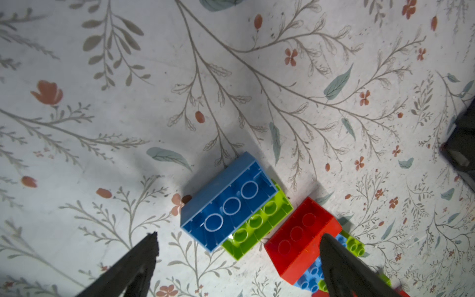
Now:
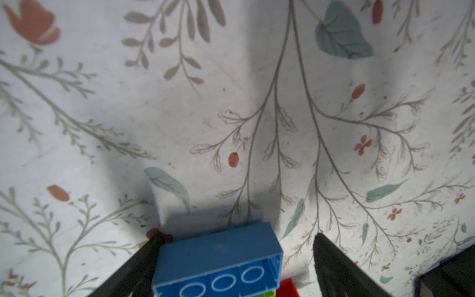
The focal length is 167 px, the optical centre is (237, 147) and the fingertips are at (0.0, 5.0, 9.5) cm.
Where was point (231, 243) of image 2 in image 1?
[224, 176]
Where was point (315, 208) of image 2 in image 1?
[287, 125]
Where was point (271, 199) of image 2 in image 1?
[246, 133]
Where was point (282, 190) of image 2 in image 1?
[250, 123]
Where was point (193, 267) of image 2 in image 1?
[202, 202]
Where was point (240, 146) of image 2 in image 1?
[199, 105]
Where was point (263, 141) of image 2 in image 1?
[213, 93]
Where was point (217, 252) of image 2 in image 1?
[216, 185]
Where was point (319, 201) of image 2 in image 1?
[285, 118]
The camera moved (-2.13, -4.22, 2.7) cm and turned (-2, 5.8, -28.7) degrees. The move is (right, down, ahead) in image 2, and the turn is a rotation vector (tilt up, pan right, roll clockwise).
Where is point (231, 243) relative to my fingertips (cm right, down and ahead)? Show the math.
Same point in image 1: (224, 176)
Lens distortion: small
Without the rotation = (224, 176) rotated by (2, -5.8, 28.7) degrees = (196, 157)
Shift in y = 157 - 243 = -86 px
Pixels from centre = 157 - 147 = 10 px
Depth = (focal length * move down - pixels from centre * move ahead) / shift = (167 * (-4.22) - 10 * 2.7) / (-86) = (-704.74 - 27) / (-86) = -731.74 / (-86) = 8.5 cm
Right of the camera ≈ -0.3 cm
Down from the camera ≈ 4.6 cm
Offset = (right, down, depth) - fingertips = (-0.3, 4.6, 8.5) - (0.0, 5.0, 9.5) = (-0.3, -0.4, -1.0) cm
Between the fingers? yes
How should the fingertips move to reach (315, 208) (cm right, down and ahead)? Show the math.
Same point in image 1: (287, 125)
Lens distortion: small
Without the rotation = (287, 125) rotated by (2, -5.8, 28.7) degrees = (275, 142)
Shift in y = 142 - 208 = -66 px
Pixels from centre = 142 - 147 = -5 px
Depth = (focal length * move down - pixels from centre * move ahead) / shift = (167 * (-4.22) - (-5) * 2.7) / (-66) = (-704.74 - (-13.5)) / (-66) = -691.24 / (-66) = 10.5 cm
Right of the camera ≈ 5.0 cm
Down from the camera ≈ 3.6 cm
Offset = (right, down, depth) - fingertips = (5.0, 3.6, 10.5) - (0.0, 5.0, 9.5) = (5.0, -1.4, 1.0) cm
Between the fingers? no
